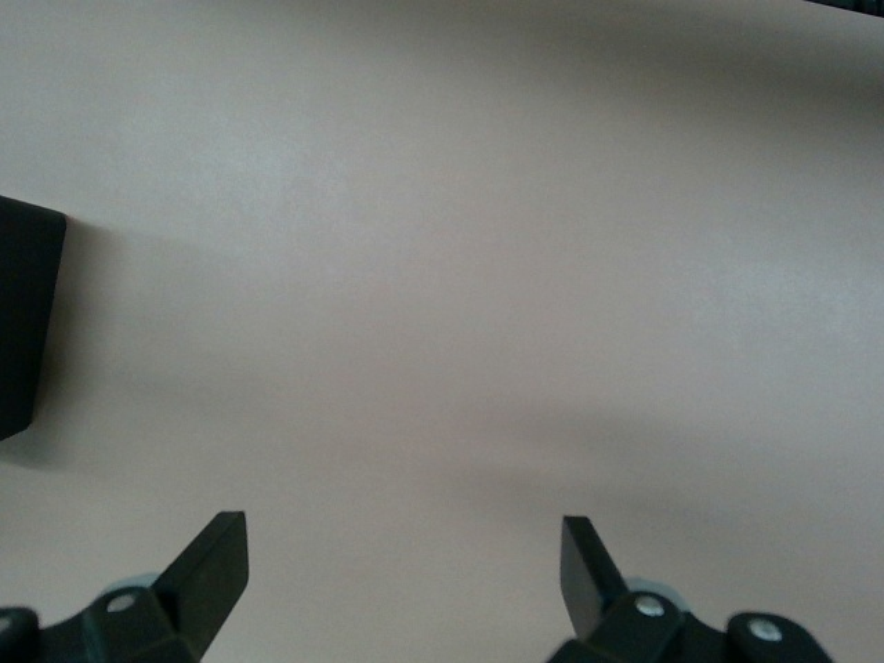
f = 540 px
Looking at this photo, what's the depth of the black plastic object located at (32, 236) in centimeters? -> Around 47.1 cm
